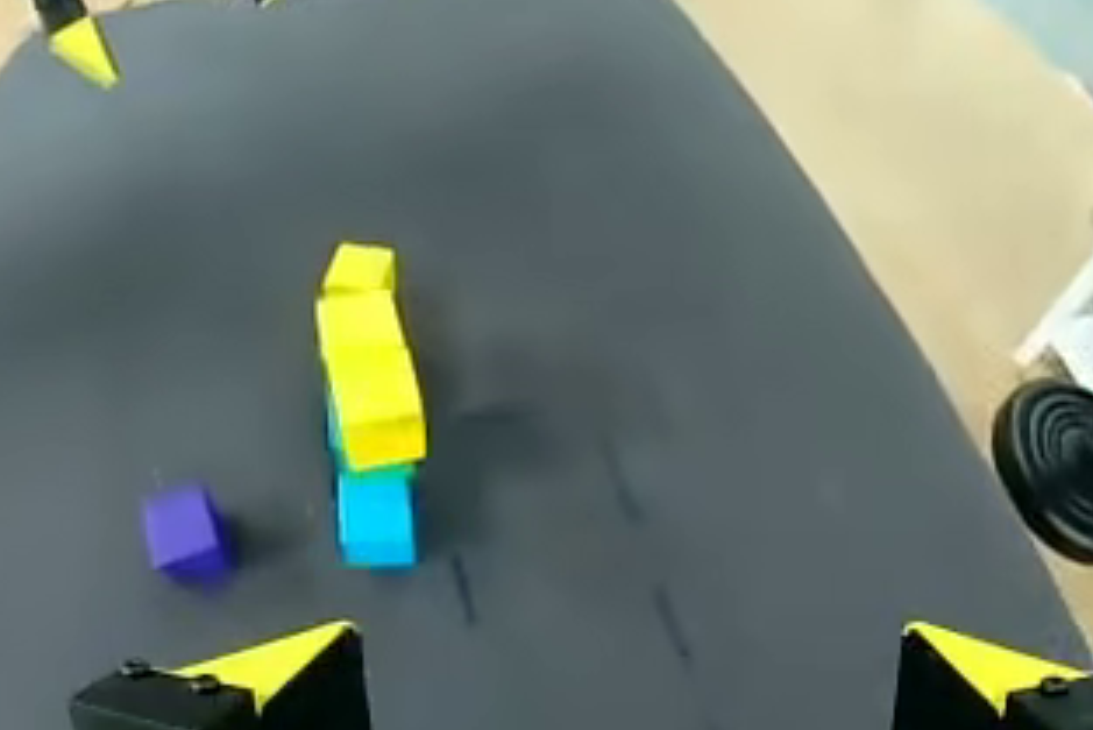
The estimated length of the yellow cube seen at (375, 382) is forty-three millimetres.
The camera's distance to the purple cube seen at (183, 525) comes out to two hundred fifty-two millimetres.
